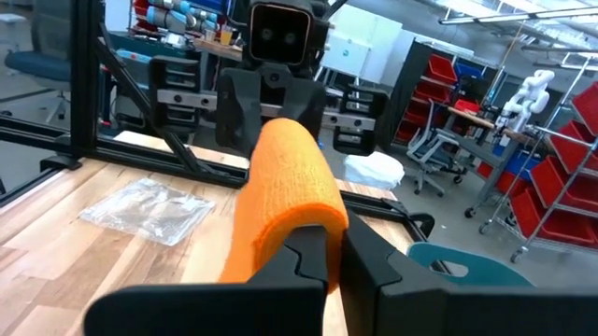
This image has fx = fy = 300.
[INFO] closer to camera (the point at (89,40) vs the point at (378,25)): point at (89,40)
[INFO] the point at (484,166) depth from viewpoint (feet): 11
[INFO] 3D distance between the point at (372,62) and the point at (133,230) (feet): 15
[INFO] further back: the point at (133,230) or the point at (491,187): point at (491,187)
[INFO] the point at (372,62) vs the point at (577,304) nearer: point at (577,304)
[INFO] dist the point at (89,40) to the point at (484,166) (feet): 12
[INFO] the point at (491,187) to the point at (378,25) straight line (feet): 9
